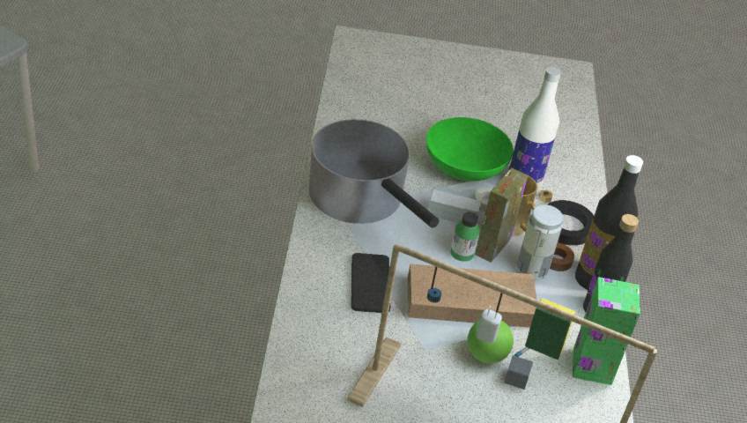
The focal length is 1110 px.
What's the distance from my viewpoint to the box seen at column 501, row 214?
about 2.11 m
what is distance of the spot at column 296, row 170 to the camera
about 3.56 m
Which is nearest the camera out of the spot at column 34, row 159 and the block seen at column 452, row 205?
the block seen at column 452, row 205
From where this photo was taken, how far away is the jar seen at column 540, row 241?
about 2.09 m
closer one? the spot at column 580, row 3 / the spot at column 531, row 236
the spot at column 531, row 236
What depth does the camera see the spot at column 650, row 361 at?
about 1.65 m
